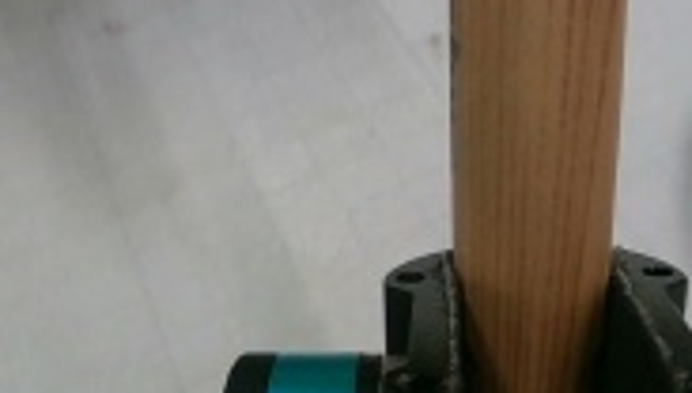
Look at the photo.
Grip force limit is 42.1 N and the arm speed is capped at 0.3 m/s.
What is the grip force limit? The grip force limit is 42.1 N.
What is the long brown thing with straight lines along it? It is a wooden bar or pole with visible grain.
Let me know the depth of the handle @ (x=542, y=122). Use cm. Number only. 8.0
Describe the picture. A brown wooden bar stands between two dark gripper-like parts, with a black and teal cylindrical piece to the left and a pale grey surface behind.
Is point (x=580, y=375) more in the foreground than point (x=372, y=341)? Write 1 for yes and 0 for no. 1
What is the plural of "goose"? The plural of "goose" is "geese".
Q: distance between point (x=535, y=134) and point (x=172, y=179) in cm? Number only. 24.4
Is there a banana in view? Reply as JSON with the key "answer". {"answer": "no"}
